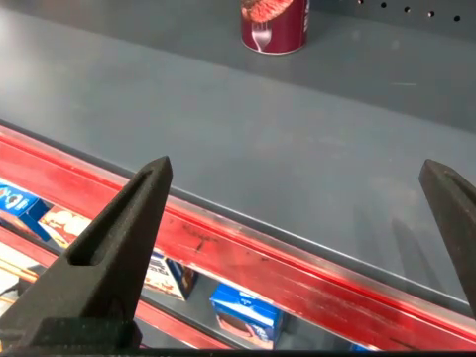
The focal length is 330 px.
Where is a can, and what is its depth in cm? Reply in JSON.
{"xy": [273, 18], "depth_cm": 26.5}
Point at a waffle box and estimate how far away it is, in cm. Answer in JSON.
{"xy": [249, 317], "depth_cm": 41.0}
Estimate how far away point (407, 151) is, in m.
0.198
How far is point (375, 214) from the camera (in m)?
0.171
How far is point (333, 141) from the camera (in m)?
0.205
